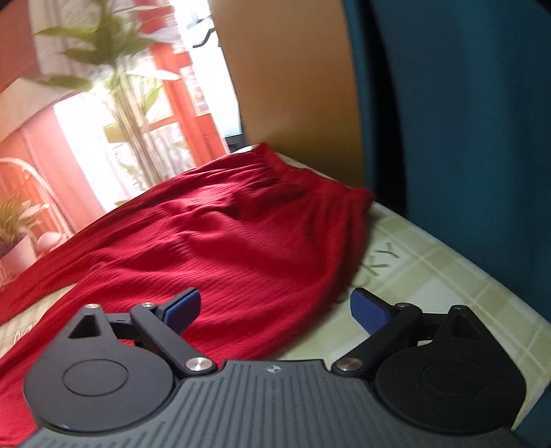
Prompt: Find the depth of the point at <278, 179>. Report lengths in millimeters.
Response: 314 millimeters.

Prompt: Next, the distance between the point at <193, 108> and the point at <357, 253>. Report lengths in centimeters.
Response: 58.3 centimeters.

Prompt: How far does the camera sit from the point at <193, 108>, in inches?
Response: 23.2 inches.

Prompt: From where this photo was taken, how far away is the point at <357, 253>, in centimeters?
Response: 20.6 centimeters.

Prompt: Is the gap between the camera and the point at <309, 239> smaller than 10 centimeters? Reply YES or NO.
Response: NO.

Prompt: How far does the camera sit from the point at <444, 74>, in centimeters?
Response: 13.7 centimeters.

